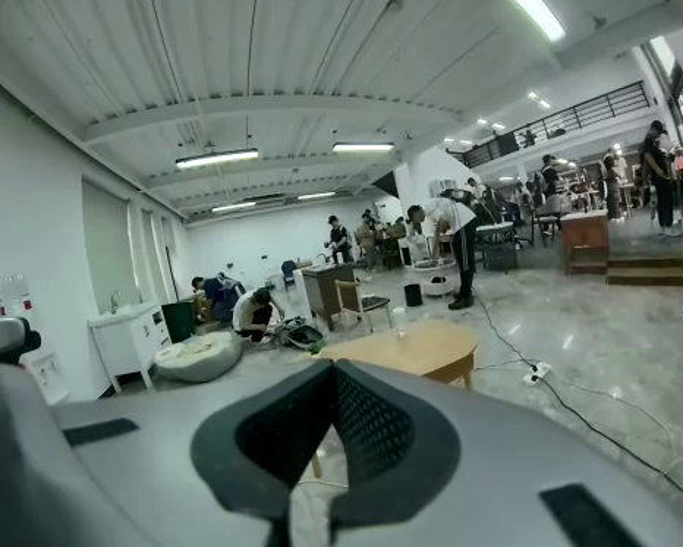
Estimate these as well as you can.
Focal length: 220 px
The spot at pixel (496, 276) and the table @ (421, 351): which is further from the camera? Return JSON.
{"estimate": "spot at pixel (496, 276)"}
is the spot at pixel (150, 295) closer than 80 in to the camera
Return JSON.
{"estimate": false}
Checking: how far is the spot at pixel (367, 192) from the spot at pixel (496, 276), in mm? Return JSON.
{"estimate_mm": 3590}
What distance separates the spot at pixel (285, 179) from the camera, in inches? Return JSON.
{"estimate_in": 183.6}
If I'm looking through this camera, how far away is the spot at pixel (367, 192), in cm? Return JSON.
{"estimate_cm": 537.7}
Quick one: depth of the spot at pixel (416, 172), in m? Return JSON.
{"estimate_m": 4.475}
